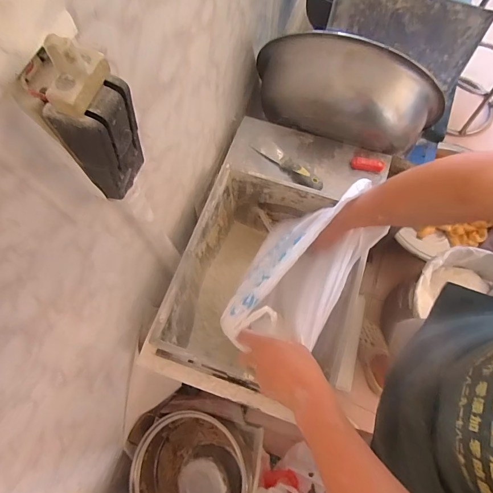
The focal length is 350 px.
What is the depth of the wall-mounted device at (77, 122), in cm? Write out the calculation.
Edge pixels: (38, 49), (140, 169)
Physical size: about 13.6 cm
Size in the image = sqrt((140 - 38)^2 + (169 - 49)^2) = 157 px
Depth = focal length * physical size / size in the image = 350 * 13.6 / 157 = 30.3 cm
